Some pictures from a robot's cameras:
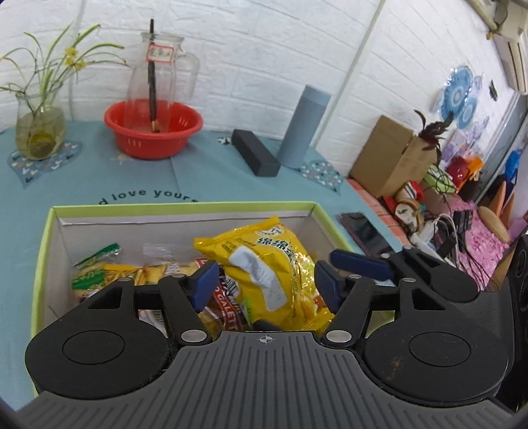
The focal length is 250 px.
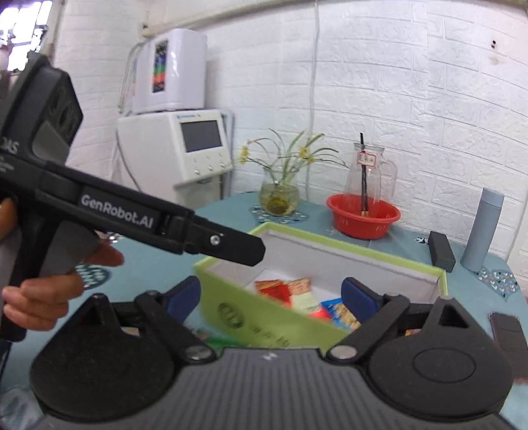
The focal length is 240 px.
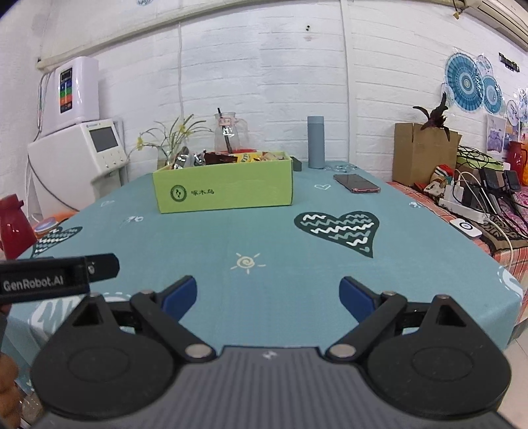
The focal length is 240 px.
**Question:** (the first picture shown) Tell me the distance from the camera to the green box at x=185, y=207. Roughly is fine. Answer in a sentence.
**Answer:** Measured from the camera, the green box at x=185, y=207 is 21 centimetres away.

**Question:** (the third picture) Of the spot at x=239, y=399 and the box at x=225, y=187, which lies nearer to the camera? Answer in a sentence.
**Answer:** Comparing how far the spot at x=239, y=399 and the box at x=225, y=187 are from the camera, the nearer is the spot at x=239, y=399.

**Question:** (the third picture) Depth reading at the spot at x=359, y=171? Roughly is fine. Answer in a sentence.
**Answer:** The z-distance from the camera to the spot at x=359, y=171 is 77 centimetres.

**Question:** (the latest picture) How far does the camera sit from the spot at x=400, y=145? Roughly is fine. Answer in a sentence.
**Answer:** The camera is separated from the spot at x=400, y=145 by 90 centimetres.

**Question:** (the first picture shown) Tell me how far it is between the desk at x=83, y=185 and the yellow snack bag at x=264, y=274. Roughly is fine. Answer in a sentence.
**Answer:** From the desk at x=83, y=185 to the yellow snack bag at x=264, y=274 it is 31 centimetres.

